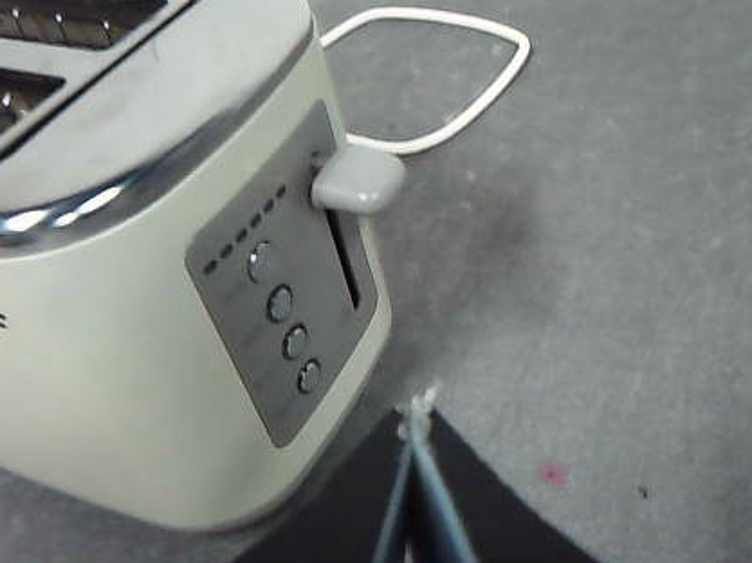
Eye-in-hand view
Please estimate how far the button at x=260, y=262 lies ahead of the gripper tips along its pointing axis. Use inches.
5in.
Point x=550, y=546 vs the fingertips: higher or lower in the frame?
Lower.
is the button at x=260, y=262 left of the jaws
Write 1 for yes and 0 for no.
1
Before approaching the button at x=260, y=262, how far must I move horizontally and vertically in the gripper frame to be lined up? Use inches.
2in to the left; 1in down.
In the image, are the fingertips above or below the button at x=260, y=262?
Below.
